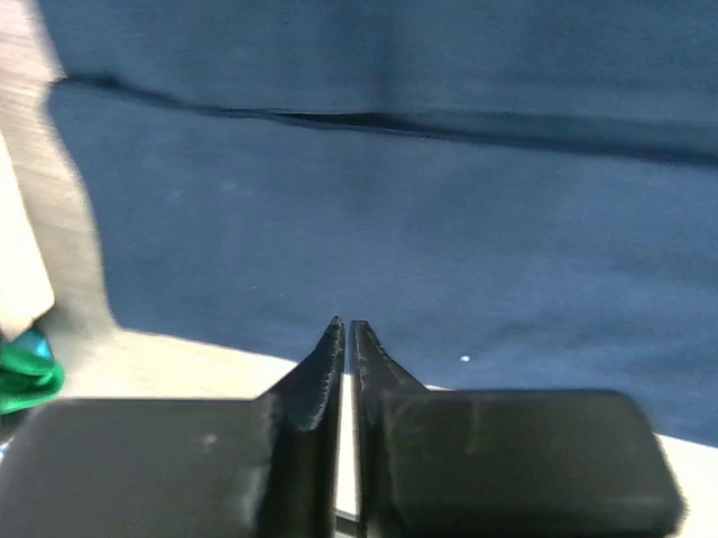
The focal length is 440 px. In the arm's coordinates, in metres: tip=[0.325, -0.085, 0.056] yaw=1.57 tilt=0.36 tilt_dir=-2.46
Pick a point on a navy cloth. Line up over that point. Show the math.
Navy cloth: pixel (559, 268)
Going straight down, the gripper lands at: (375, 256)
Error right in the picture ≈ 0.071 m
Error up in the picture ≈ 0.007 m, ignoring height (the point only appears below the landing spot because of the viewpoint)
Picture right, in the arm's axes = (cos(yaw), sin(yaw)) = (cos(1.57), sin(1.57)) = (0.001, 1.000)
Picture up, in the arm's axes = (-sin(yaw), cos(yaw)) = (-1.000, 0.001)
Move = error right × picture right + error up × picture up = 0.071 × (0.001, 1.000) + 0.007 × (-1.000, 0.001) = (-0.007, 0.071) m
New position = tip + move = (0.325, -0.085) + (-0.007, 0.071) = (0.318, -0.014) m
Length of the move = √((-0.007)² + 0.071²) = 0.071 m
Lined up before the move (within 0.02 m)? 0.071 ≥ 0.02, so no
